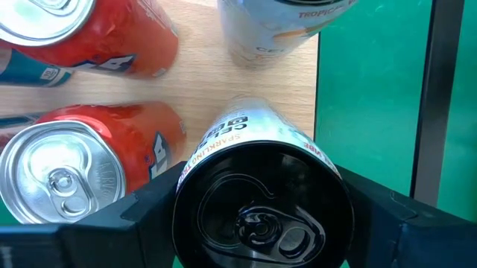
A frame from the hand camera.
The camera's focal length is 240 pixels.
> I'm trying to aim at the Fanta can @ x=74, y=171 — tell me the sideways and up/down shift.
8.2cm to the left, 0.3cm up
